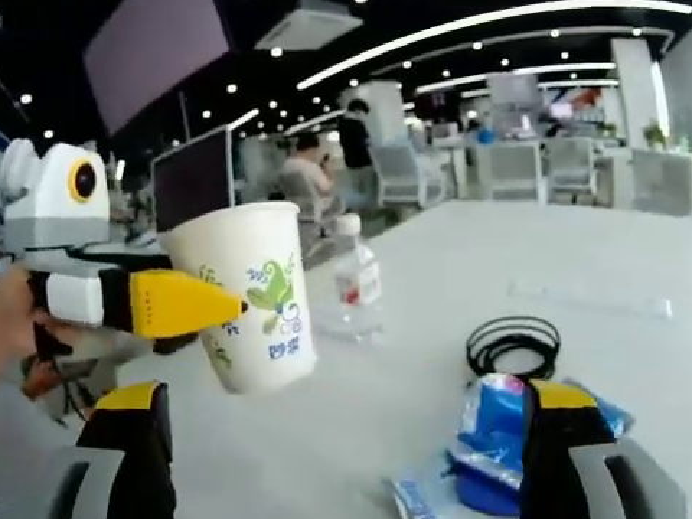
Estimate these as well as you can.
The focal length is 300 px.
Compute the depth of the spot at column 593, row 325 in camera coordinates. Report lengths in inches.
12.2 inches
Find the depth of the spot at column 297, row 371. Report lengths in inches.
5.4 inches
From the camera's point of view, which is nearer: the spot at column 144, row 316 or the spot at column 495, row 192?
the spot at column 144, row 316
